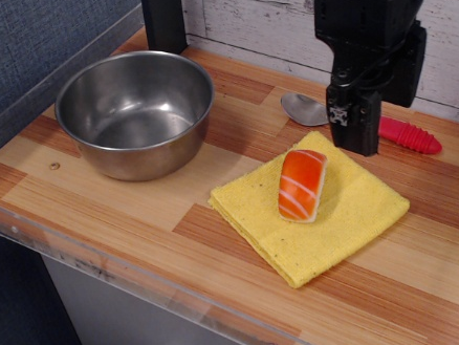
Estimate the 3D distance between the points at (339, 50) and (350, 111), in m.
0.035
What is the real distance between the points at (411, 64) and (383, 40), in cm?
5.7
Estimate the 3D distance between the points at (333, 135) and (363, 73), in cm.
5.2
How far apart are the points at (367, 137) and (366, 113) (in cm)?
1.9
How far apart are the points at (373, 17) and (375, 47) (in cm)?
1.8
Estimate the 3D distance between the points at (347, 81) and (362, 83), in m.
0.019
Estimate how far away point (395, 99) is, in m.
0.418
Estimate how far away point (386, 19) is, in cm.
33.4
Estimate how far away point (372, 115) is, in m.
0.349
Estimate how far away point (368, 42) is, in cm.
34.9
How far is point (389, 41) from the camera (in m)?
0.343
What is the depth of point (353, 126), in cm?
37.0
